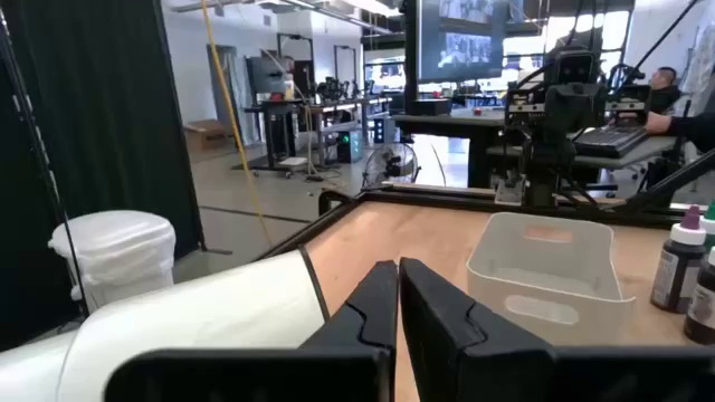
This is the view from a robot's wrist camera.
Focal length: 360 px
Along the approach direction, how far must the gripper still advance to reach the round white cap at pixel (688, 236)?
244 mm.

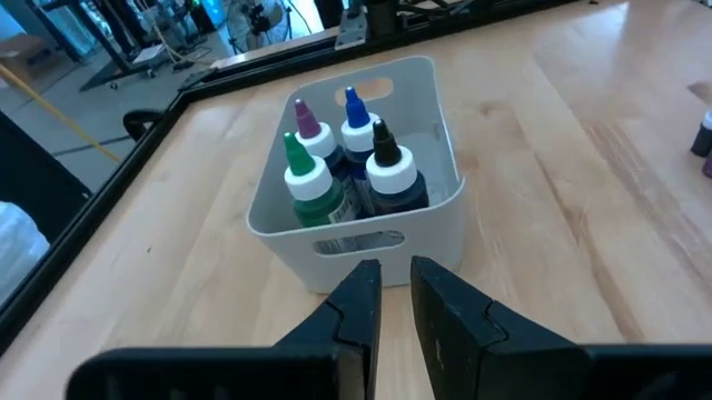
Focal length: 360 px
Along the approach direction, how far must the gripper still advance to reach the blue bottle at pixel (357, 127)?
143 mm.

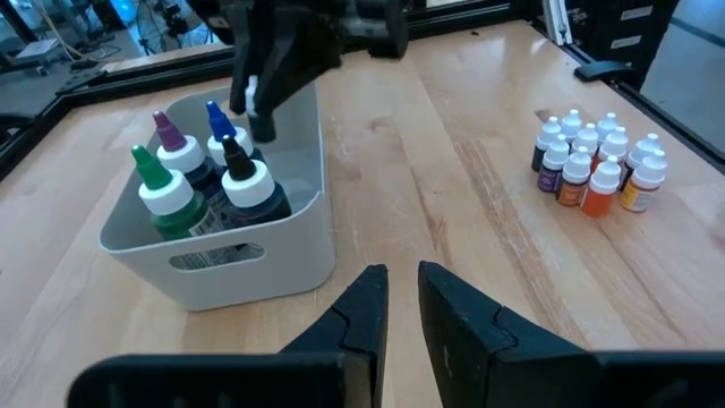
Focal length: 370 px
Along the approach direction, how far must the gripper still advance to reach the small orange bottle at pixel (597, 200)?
153 mm.

